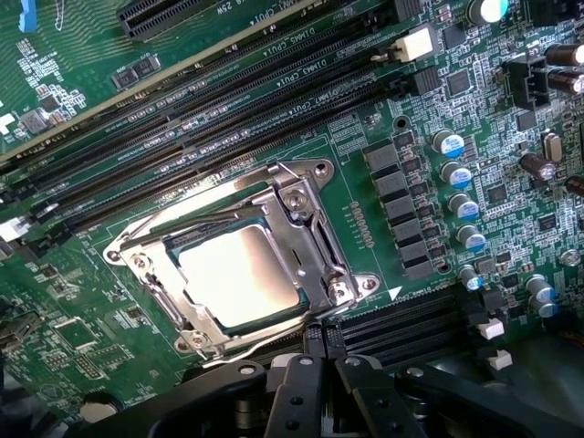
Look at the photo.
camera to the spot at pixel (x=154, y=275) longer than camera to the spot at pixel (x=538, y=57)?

yes

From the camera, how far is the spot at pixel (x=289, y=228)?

136 mm

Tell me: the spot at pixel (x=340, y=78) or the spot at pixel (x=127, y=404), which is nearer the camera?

the spot at pixel (x=340, y=78)

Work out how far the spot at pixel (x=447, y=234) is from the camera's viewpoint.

145 mm

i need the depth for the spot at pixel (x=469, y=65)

117 mm

